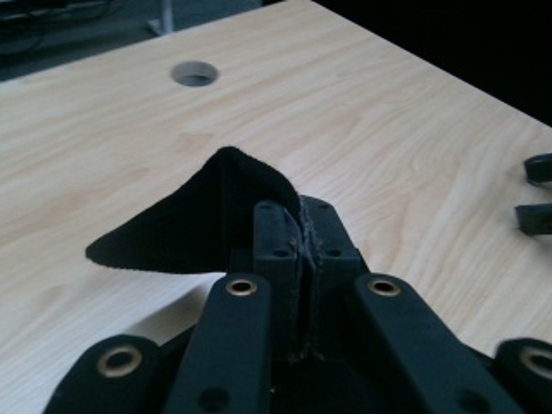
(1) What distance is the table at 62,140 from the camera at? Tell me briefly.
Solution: It's roughly 0.303 m from the lens.
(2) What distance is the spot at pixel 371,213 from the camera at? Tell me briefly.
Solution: It's roughly 0.296 m from the lens.
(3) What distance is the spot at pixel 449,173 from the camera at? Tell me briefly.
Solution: It's roughly 0.338 m from the lens.
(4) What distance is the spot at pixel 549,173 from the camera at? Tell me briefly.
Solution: It's roughly 0.330 m from the lens.
